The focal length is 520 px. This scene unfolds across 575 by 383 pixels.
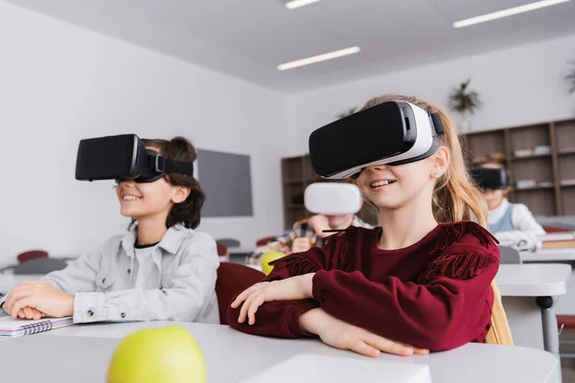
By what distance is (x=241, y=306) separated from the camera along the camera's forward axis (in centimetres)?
109

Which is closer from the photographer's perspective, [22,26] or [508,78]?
[22,26]

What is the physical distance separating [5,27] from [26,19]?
0.24 m

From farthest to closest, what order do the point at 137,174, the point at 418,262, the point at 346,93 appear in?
the point at 346,93, the point at 137,174, the point at 418,262

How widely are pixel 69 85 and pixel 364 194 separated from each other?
4.65m

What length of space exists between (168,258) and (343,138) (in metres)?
0.85

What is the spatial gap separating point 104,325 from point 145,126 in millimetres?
4896

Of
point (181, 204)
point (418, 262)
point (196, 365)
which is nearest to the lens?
point (196, 365)

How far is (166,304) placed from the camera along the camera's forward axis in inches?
53.3

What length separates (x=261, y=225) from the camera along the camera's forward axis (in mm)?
7648

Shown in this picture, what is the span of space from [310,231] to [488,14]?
3.82 meters

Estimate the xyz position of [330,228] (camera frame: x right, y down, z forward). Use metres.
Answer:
(0.22, 0.19, 2.71)

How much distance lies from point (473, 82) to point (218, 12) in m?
3.73

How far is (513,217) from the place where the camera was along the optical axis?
147 inches

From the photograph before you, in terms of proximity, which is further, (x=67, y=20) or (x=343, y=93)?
(x=343, y=93)

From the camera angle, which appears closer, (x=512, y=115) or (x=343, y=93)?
(x=512, y=115)

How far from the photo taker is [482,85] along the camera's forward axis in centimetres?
696

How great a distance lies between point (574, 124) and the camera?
20.6 ft

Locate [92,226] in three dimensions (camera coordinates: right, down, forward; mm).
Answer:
(-1940, 348, 5191)

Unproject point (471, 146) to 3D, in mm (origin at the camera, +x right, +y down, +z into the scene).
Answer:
(2407, -597, 6844)

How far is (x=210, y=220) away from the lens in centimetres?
657

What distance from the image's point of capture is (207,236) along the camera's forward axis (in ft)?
5.52

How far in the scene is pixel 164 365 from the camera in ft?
1.79
